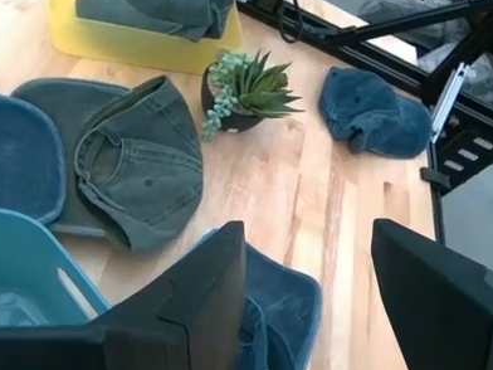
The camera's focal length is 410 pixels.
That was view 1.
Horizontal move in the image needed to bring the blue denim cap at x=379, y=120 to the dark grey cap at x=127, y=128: left.
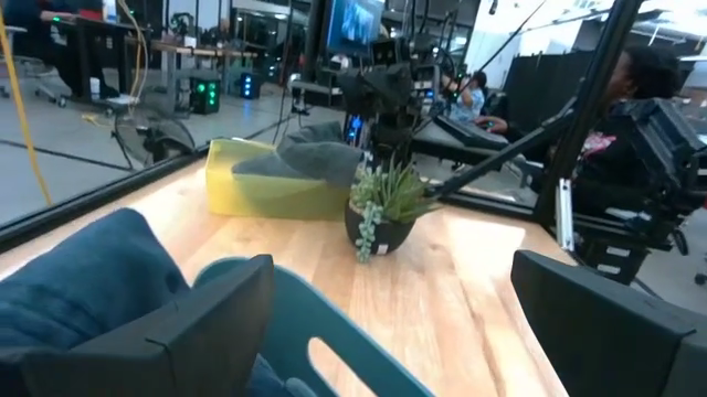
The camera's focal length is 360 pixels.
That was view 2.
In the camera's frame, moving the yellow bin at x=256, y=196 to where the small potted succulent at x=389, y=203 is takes 186mm to the right, 9mm down and 60mm back.
